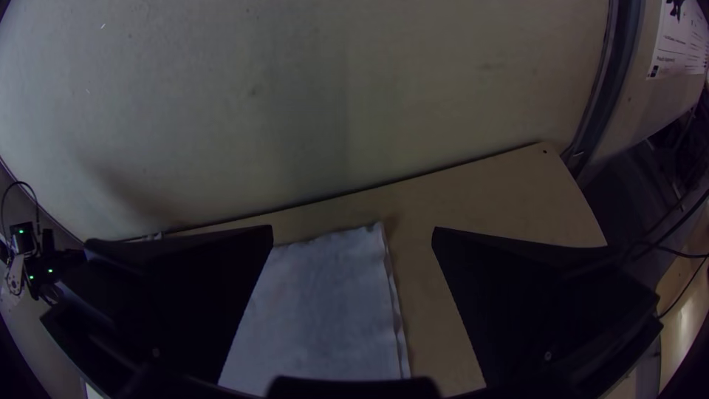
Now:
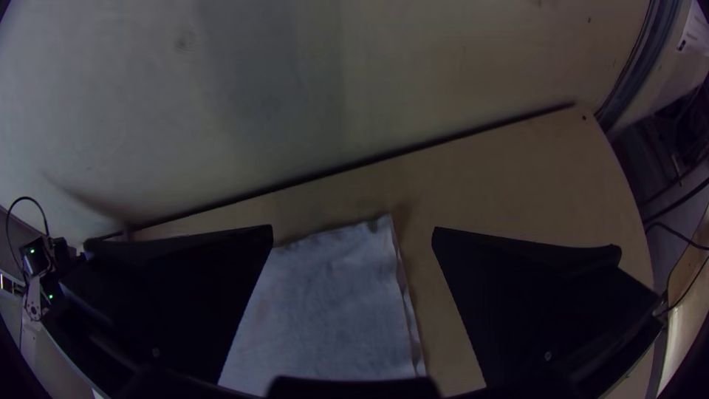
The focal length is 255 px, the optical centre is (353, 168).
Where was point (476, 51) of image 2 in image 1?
[443, 106]
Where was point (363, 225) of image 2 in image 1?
[363, 228]
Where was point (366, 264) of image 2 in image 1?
[363, 256]
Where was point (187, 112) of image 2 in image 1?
[246, 137]
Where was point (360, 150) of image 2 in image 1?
[364, 178]
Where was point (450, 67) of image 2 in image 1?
[425, 118]
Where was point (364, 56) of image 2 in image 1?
[367, 111]
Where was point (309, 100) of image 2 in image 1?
[331, 138]
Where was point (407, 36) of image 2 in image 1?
[394, 99]
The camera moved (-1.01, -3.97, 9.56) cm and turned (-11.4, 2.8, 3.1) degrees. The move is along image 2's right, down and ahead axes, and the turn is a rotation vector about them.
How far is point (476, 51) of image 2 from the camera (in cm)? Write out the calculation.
In image 1: (443, 106)
Lens distortion: too large to triangulate
Depth by eye ~ 16.7 cm
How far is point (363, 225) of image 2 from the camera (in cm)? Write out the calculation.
In image 1: (363, 228)
Lens distortion: small
With the camera's turn undone = (363, 228) rotated by (11.4, -2.8, -3.1) degrees = (352, 176)
Disparity in y = 176 - 225 = -49 px
Pixels from centre = 176 - 168 = 8 px
Depth = (focal length * move down - pixels from centre * move ahead) / disparity = (255 * (-3.97) - 8 * 9.56) / (-49) = (-1012.35 - 76.48) / (-49) = -1088.83 / (-49) = 22.2 cm
